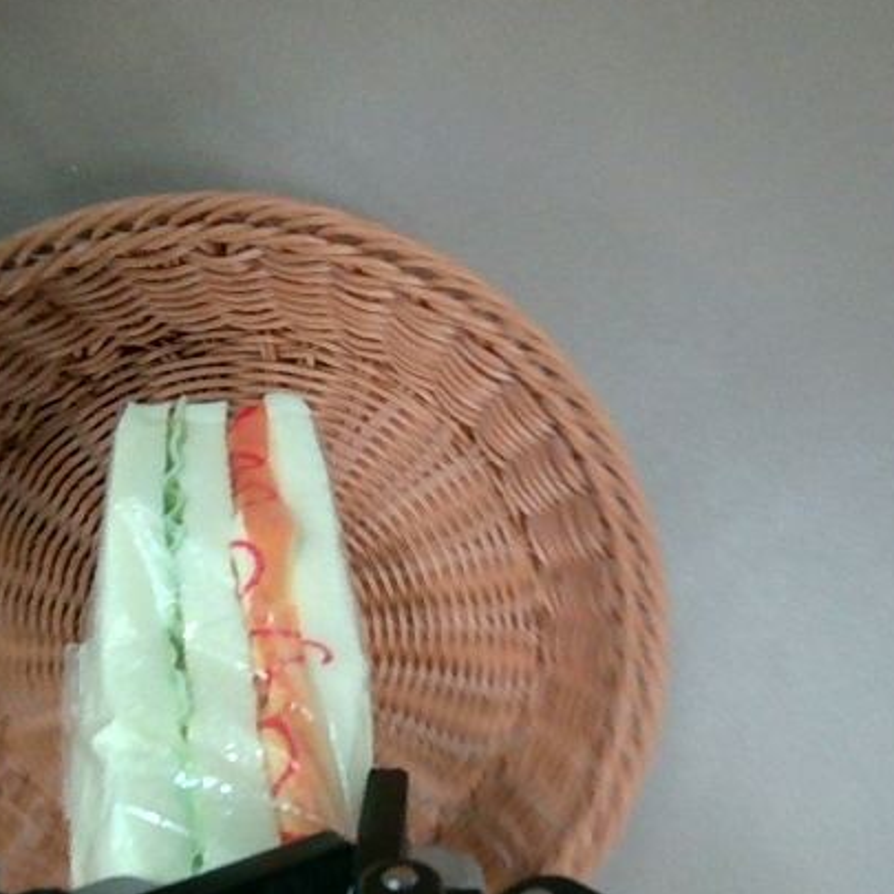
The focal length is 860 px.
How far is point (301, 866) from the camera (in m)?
0.121
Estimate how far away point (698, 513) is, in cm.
33.3
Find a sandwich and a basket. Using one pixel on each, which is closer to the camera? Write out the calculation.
Sandwich: at (217, 625), depth ≈ 15.8 cm
Basket: at (499, 506), depth ≈ 31.9 cm
Compare the depths: 15.8 < 31.9
Answer: sandwich
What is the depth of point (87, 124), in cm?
31.0
